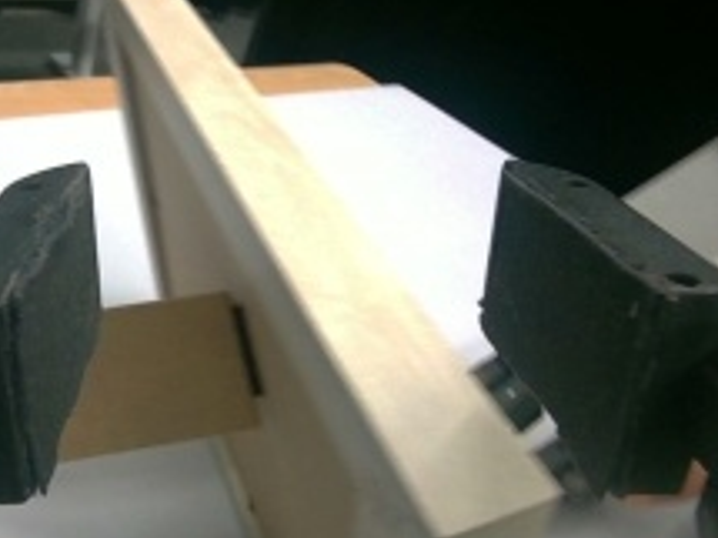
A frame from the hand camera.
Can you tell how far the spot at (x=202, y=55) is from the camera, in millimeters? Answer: 190
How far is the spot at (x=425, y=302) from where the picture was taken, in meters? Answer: 0.493
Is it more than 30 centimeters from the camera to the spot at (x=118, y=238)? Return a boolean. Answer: True
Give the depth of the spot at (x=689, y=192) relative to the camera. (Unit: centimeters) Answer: 28.4
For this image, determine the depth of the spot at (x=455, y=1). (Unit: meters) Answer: 0.950
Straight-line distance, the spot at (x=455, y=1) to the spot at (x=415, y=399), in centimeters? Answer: 91.9
